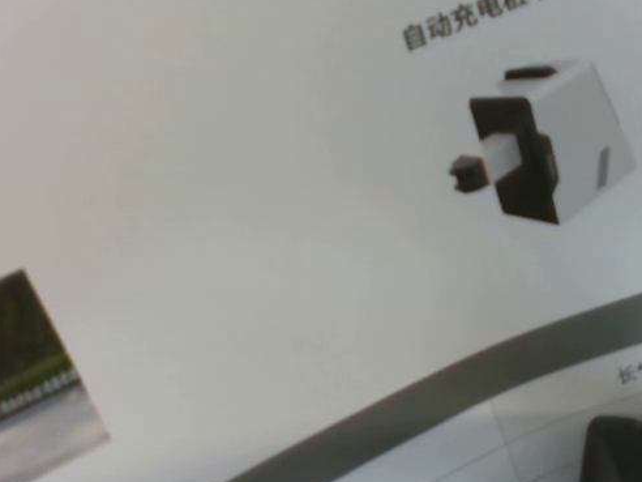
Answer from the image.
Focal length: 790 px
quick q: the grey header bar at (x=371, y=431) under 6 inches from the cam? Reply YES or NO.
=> YES
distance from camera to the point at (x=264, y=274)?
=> ~4.0 inches
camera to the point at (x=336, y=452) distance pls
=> ~4.2 inches
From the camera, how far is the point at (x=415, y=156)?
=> ~4.0 inches
